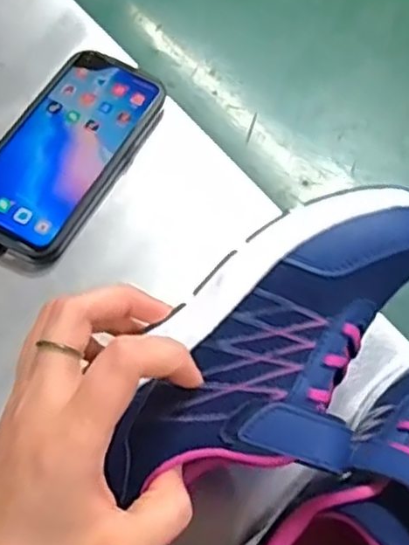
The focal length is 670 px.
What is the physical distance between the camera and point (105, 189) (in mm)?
459

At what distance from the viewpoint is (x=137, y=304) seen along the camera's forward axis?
30.1 cm

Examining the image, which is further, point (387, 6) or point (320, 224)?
point (387, 6)

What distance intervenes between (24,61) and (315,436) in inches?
18.17

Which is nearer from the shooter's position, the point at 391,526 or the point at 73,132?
the point at 391,526

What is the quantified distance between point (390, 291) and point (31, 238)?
0.754ft

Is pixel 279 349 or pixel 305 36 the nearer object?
pixel 279 349

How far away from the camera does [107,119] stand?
0.465m

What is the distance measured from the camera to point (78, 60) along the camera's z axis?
47.9 centimetres

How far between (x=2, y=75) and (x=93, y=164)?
23.2cm

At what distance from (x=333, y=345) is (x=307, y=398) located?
0.026 meters

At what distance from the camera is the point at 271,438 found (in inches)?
11.63

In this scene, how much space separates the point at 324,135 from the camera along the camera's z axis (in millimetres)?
515

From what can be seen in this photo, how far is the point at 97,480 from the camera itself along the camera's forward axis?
0.267 metres

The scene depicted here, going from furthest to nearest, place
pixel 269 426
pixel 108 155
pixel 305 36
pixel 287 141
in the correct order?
pixel 305 36
pixel 287 141
pixel 108 155
pixel 269 426

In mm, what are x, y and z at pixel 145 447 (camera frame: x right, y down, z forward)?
(-26, 76, 304)

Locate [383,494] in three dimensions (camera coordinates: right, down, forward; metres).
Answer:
(0.082, 0.101, 0.323)

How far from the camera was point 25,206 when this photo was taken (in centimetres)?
43.6

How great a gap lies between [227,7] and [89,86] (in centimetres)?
16.6

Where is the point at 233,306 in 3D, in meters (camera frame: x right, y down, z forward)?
(0.013, 0.015, 0.304)

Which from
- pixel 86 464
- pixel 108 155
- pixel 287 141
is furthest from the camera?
pixel 287 141

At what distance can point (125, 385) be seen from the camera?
26.0 cm

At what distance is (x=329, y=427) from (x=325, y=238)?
85 mm
